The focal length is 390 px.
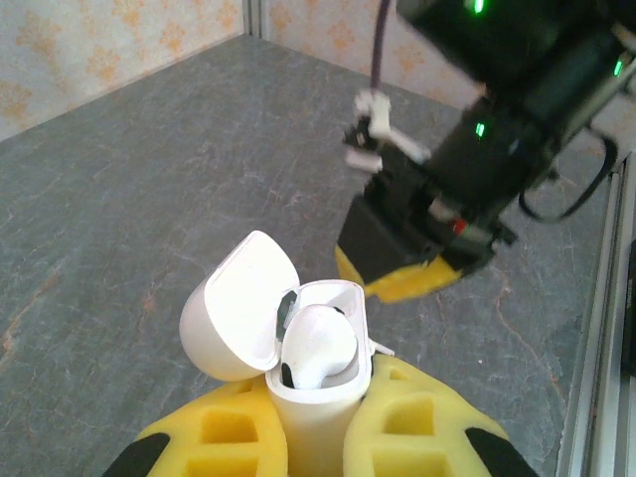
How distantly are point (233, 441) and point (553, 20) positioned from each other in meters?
0.209

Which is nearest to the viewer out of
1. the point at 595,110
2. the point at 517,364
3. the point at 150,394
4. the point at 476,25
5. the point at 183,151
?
the point at 476,25

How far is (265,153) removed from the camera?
1.740ft

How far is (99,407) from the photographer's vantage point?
0.981 feet

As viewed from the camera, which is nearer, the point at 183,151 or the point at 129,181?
the point at 129,181

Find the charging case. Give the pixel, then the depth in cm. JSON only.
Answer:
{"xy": [316, 402], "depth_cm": 7.0}

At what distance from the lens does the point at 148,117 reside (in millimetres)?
568

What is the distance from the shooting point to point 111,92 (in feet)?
1.995

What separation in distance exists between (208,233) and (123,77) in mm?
381

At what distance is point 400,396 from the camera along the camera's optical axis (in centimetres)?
7.1

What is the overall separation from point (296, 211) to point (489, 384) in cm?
26.5

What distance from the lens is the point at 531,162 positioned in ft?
0.689

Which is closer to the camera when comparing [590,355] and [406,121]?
[590,355]

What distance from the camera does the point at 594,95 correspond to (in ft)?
0.642

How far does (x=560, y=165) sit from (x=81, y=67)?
718 millimetres

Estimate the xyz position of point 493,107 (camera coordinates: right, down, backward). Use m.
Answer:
(0.100, -0.073, -0.215)

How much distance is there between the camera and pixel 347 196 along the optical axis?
0.486 m

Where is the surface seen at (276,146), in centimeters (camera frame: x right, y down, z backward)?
(-5.1, -12.9, -54.3)
